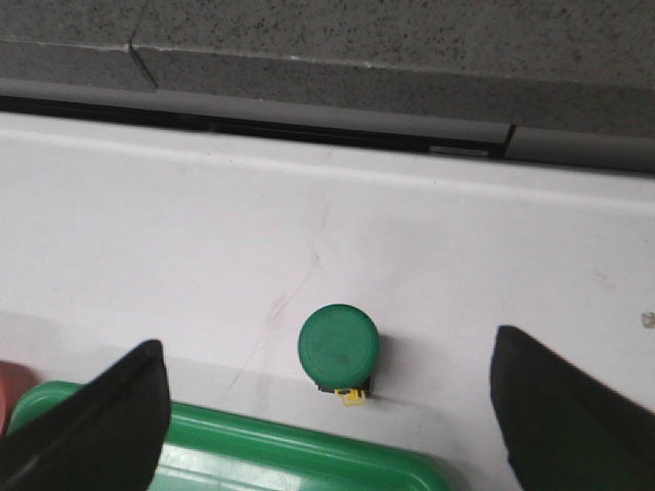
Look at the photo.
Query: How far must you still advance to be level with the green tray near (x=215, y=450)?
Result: 12.6 centimetres.
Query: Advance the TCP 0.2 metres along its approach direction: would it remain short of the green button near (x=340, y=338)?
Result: No.
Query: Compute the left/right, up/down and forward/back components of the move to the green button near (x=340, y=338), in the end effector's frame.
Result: 0.4 centimetres right / 5.5 centimetres down / 10.2 centimetres forward.
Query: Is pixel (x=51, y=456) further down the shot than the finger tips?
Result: Yes.
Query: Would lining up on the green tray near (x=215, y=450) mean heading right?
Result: No.
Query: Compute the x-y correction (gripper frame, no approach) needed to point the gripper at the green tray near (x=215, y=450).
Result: 6.5 centimetres left / 14.3 centimetres down.
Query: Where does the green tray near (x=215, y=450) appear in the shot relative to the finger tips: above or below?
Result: Below.
